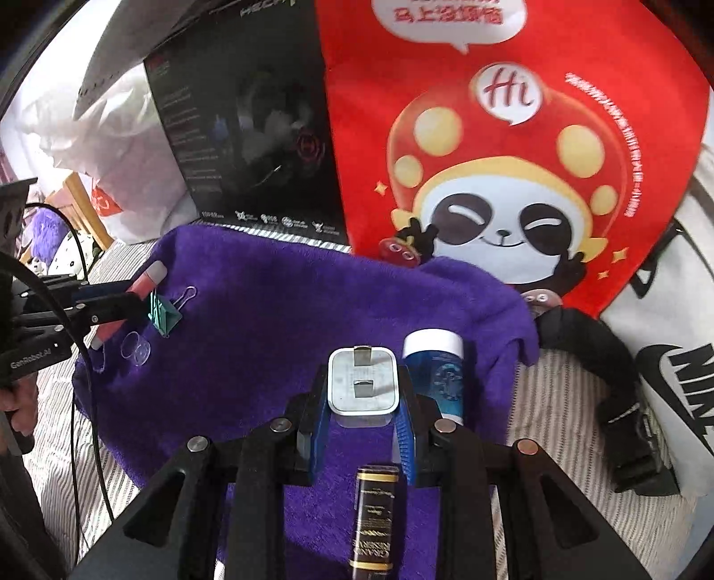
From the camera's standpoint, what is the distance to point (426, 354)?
143 millimetres

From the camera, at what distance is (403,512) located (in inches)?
4.71

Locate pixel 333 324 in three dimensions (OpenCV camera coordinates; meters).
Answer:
(-0.021, 0.015, 0.194)

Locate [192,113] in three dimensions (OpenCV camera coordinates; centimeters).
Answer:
(-15.7, -17.4, 16.9)

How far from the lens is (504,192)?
0.131 m

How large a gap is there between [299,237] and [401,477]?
0.225 metres

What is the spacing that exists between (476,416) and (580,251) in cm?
12.4

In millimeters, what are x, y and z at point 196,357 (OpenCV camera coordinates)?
(-132, 43, 186)

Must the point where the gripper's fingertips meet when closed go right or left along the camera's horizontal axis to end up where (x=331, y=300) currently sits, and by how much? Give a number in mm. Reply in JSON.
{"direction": "left", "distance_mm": 24}

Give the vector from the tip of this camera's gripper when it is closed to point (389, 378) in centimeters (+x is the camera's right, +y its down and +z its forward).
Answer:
(0.8, -0.9, -3.3)

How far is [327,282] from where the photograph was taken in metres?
0.200

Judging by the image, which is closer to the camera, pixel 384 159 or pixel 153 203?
pixel 384 159

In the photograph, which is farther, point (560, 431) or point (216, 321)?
point (216, 321)

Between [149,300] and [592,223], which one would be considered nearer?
[592,223]

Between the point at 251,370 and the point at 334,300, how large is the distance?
79mm

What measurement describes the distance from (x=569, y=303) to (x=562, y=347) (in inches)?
1.49

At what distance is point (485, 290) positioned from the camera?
0.158 m

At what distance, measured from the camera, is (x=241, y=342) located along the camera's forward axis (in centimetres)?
19.1

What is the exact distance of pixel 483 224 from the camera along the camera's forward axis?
0.498 ft

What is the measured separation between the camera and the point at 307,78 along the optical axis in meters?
0.130

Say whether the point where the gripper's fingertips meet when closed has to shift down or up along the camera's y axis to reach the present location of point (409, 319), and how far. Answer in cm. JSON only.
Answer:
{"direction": "up", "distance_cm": 2.5}

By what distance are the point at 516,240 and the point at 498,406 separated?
3.97 inches

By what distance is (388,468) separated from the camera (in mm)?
130

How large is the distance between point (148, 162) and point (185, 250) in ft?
0.407

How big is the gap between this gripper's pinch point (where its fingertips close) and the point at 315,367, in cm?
5.8

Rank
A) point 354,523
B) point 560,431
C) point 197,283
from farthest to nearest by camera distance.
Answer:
1. point 197,283
2. point 560,431
3. point 354,523

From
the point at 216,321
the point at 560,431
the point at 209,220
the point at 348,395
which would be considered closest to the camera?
the point at 348,395
